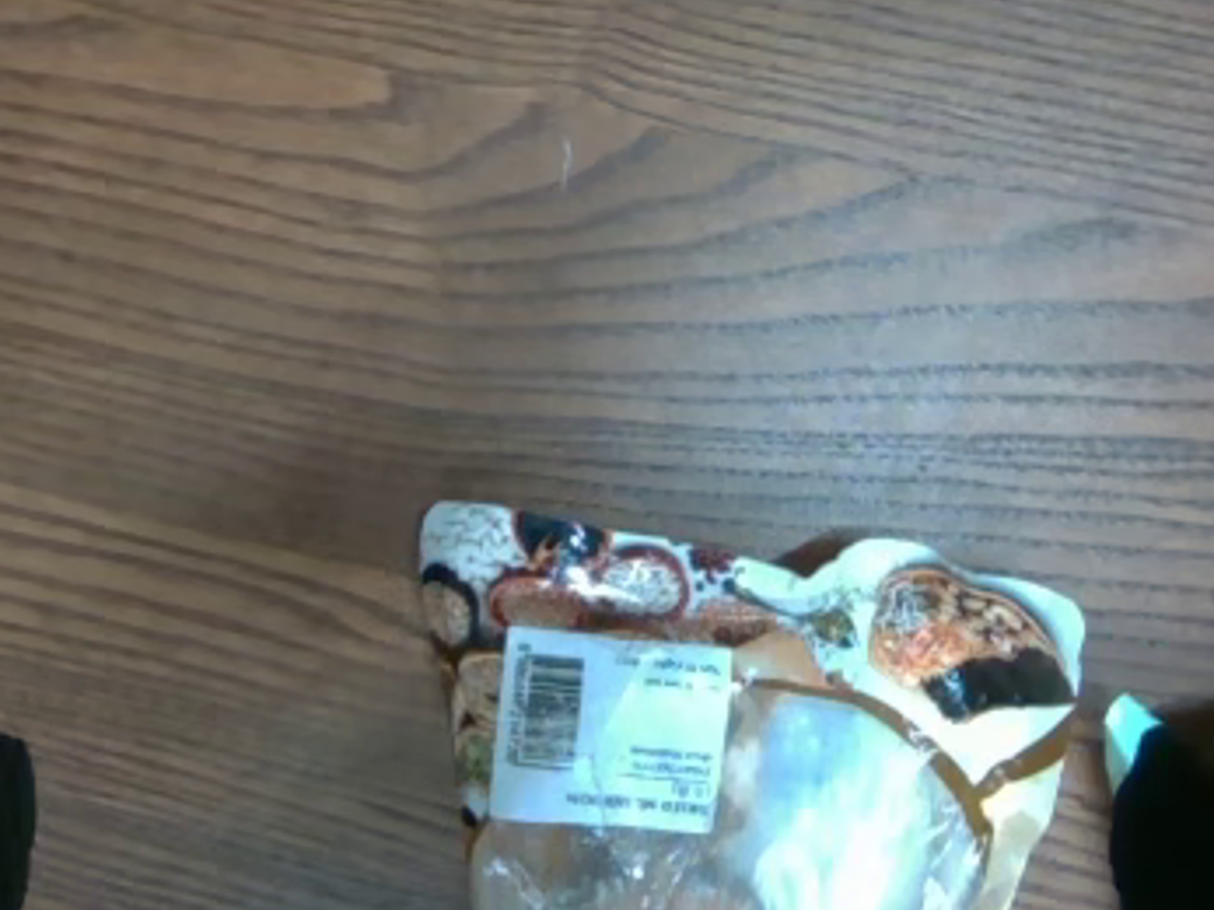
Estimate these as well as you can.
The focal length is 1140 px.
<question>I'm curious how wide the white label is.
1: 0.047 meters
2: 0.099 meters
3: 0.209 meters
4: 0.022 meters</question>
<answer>1</answer>
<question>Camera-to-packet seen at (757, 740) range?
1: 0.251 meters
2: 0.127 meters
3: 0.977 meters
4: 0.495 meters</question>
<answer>1</answer>
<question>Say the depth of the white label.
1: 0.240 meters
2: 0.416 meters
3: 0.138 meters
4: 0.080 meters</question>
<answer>1</answer>
